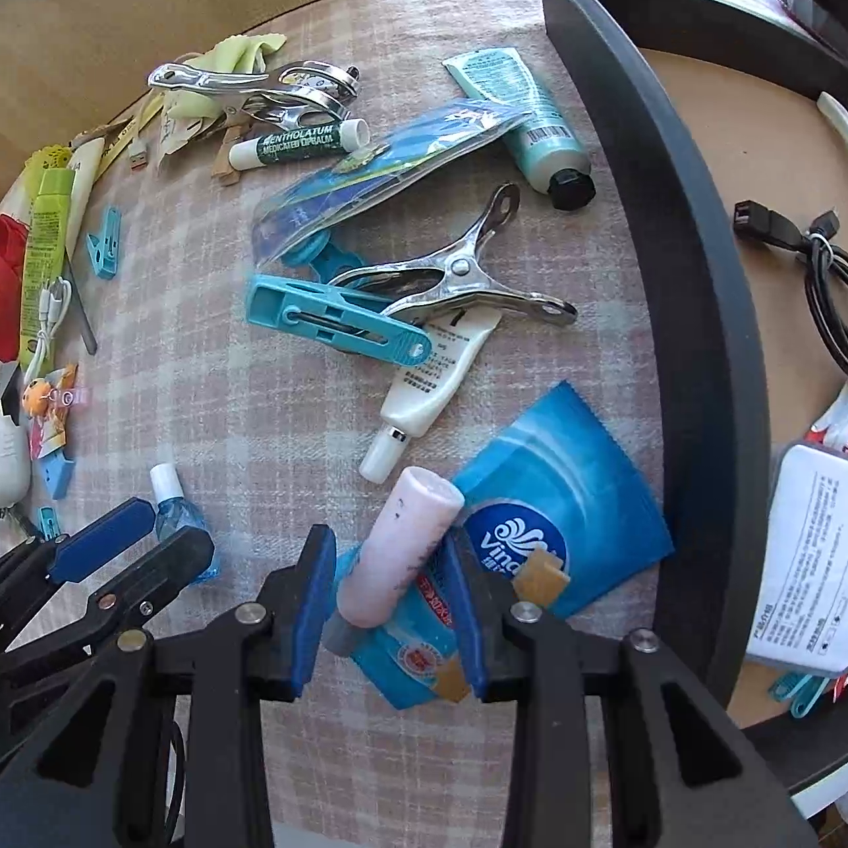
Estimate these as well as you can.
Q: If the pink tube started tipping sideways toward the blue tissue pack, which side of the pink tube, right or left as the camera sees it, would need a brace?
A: Right.
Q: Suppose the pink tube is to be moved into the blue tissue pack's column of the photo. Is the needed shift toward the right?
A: Yes.
